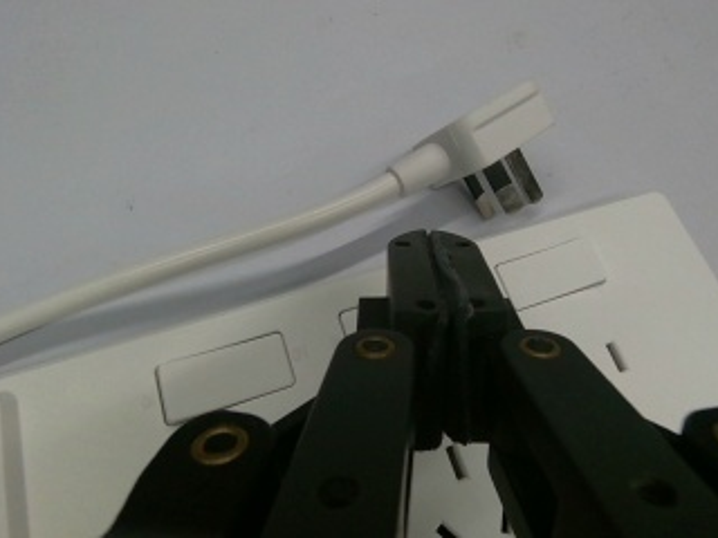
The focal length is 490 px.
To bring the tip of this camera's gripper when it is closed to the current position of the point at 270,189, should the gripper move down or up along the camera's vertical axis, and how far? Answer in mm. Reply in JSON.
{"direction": "up", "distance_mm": 28}

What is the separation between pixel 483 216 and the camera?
16.1 cm

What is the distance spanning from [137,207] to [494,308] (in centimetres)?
12.5

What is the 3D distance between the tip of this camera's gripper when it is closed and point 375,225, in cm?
5.4

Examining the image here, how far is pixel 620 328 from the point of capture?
4.89 inches

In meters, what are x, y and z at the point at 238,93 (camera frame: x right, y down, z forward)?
(-0.043, -0.063, 0.178)

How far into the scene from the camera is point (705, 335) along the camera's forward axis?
12.5cm

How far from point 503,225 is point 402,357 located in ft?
0.343

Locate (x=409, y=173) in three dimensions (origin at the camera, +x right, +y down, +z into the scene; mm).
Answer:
(15, -28, 142)

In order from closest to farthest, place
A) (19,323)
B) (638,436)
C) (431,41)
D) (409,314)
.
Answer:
(638,436) < (409,314) < (19,323) < (431,41)

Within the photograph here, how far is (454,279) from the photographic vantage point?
0.086 metres

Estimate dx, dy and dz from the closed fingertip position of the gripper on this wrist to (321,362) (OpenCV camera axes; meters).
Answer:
(-0.027, 0.020, 0.007)

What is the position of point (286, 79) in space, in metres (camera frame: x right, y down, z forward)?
(-0.027, -0.070, 0.182)

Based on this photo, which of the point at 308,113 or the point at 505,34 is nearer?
the point at 308,113

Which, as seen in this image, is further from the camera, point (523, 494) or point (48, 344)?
point (48, 344)

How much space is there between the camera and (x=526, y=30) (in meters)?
0.199

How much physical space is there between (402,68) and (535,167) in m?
0.064

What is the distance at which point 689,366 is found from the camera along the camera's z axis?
12.1cm

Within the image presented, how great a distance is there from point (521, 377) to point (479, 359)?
13 millimetres

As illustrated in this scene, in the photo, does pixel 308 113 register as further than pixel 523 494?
Yes

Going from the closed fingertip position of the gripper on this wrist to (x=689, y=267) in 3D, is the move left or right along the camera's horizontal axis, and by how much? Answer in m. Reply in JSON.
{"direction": "right", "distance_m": 0.077}

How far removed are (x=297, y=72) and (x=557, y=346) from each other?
150 millimetres

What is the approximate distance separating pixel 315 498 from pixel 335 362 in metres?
0.022

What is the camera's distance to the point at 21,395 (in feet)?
0.367

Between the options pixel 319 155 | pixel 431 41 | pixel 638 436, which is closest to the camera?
pixel 638 436

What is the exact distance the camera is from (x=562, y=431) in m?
0.055

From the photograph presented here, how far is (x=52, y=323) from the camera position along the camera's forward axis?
0.473 feet
